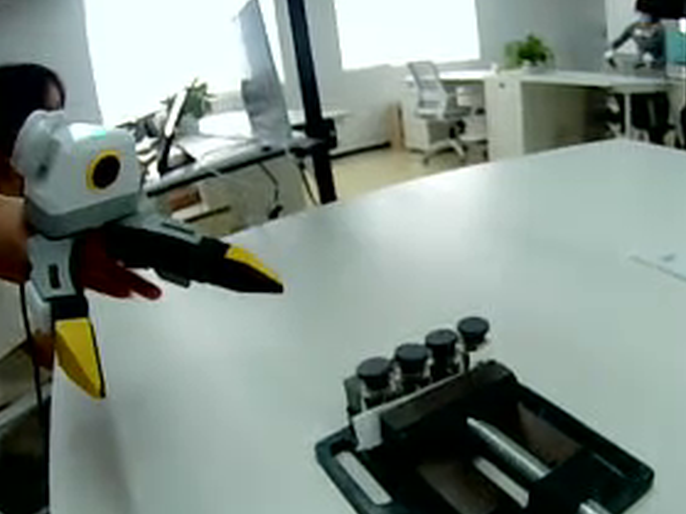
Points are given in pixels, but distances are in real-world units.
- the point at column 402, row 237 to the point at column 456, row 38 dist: 4.94 meters
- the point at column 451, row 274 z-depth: 0.51 meters
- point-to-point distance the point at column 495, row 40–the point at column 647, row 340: 5.42 meters
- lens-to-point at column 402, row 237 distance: 0.63 meters
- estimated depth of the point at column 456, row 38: 4.92 meters
